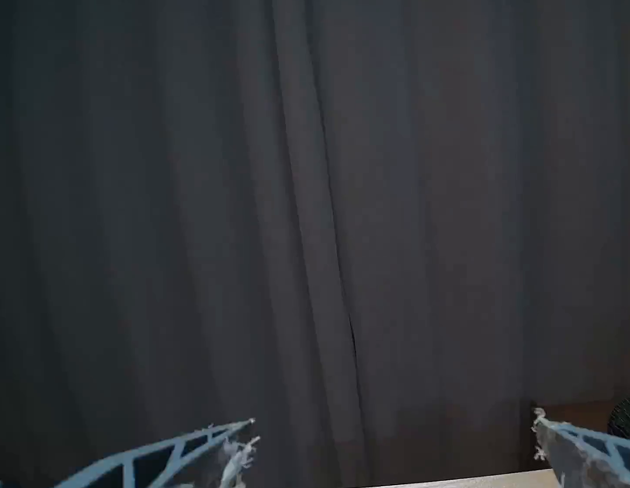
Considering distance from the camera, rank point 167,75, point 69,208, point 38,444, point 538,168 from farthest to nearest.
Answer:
point 38,444, point 69,208, point 167,75, point 538,168

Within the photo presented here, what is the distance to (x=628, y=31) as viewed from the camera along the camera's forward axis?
2.557 feet

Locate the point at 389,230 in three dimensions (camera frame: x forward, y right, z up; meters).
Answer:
(0.929, 0.156, 0.034)

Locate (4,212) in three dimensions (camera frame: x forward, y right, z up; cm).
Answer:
(108.8, -78.6, 9.1)

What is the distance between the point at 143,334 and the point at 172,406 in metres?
0.19

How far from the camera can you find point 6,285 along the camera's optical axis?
111.1 cm

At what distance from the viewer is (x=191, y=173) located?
3.199 feet

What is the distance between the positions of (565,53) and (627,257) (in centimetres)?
46.9

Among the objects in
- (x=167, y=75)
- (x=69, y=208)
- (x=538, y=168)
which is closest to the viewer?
(x=538, y=168)

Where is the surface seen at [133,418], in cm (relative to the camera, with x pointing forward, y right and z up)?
(107.8, -47.5, -43.2)

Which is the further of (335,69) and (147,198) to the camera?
(147,198)

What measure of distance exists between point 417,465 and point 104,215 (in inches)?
37.76

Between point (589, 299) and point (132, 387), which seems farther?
point (132, 387)

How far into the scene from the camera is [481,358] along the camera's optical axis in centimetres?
92.7

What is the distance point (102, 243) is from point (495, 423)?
103.3 centimetres

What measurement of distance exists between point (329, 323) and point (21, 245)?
2.603ft

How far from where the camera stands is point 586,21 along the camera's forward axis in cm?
80.9

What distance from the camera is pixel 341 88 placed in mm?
911

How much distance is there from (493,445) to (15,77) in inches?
58.96

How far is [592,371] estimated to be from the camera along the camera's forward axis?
883mm

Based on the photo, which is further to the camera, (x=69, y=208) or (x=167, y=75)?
(x=69, y=208)

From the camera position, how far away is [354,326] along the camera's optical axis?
3.148 ft

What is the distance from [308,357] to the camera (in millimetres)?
974
